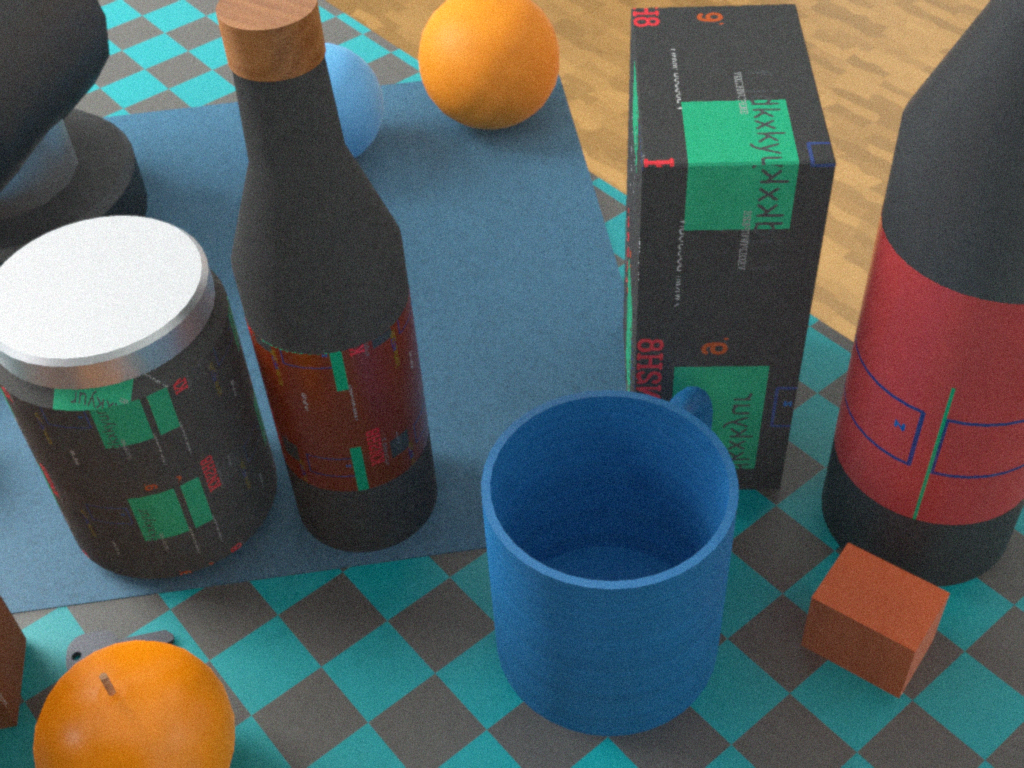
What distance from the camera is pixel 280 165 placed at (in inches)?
15.28

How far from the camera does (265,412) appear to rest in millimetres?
568

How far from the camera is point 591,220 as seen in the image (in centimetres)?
65.5

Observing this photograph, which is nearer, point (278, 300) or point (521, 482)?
point (278, 300)

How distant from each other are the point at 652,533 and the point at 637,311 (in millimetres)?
94

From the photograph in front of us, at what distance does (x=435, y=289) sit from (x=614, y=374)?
0.108 metres

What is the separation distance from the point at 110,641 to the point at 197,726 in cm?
9.6

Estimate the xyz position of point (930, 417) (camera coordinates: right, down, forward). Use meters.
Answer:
(0.144, 0.011, 0.423)

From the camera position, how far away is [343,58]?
661mm

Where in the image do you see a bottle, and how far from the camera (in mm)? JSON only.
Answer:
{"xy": [324, 291], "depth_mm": 410}

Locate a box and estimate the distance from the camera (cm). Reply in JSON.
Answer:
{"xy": [724, 218], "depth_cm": 41.9}

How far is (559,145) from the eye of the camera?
2.309 ft

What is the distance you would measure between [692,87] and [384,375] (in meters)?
0.150

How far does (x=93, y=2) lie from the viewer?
621mm

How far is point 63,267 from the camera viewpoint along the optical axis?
0.450m

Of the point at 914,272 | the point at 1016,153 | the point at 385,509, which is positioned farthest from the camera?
the point at 385,509

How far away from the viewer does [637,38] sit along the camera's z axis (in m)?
0.460

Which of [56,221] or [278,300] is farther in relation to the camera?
[56,221]

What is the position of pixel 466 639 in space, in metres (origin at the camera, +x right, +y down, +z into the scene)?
(-0.018, 0.099, 0.480)
